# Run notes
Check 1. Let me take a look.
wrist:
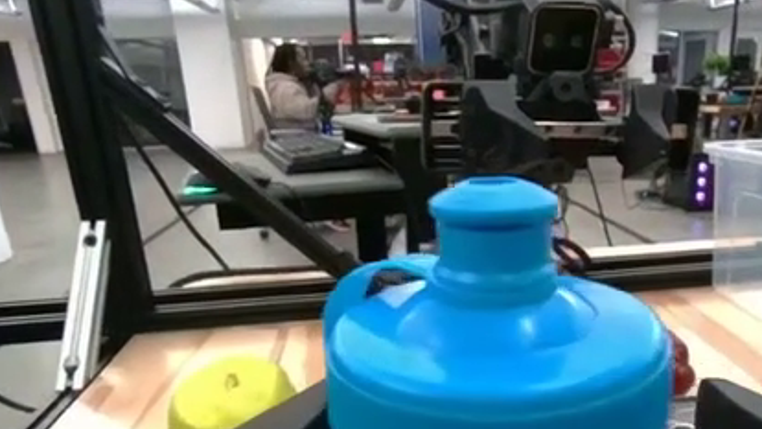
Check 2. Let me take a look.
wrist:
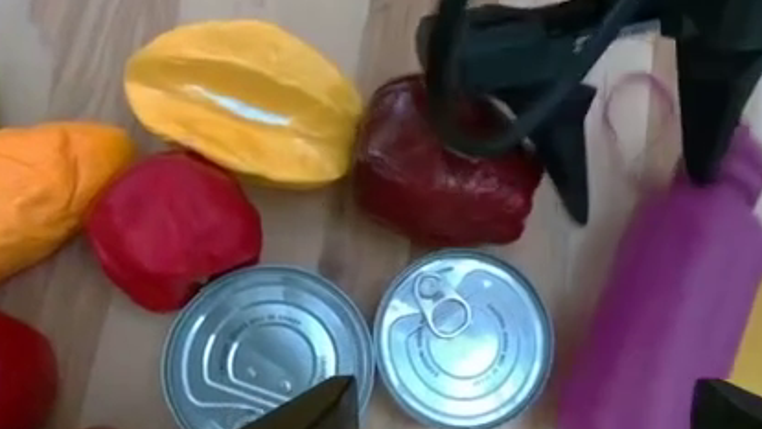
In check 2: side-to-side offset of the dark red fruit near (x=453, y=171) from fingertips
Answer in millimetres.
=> The left/right displacement of the dark red fruit near (x=453, y=171) relative to the tool tip is 18 millimetres left.
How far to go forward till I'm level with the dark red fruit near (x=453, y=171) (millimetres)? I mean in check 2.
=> The approach-axis offset between the TCP and the dark red fruit near (x=453, y=171) is 166 millimetres.
